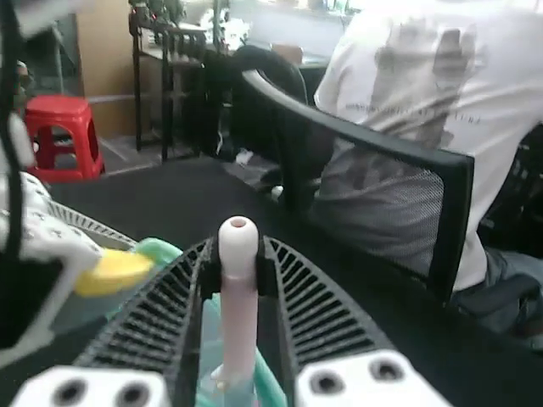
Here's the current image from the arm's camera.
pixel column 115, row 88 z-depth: 2.25 meters
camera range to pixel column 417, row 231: 0.63 meters
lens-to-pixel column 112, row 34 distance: 2.11 meters
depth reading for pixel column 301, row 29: 2.14 meters
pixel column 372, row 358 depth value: 0.08 meters
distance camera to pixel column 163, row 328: 0.09 meters
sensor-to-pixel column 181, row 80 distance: 2.19 meters
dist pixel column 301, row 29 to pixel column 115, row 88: 1.12 meters
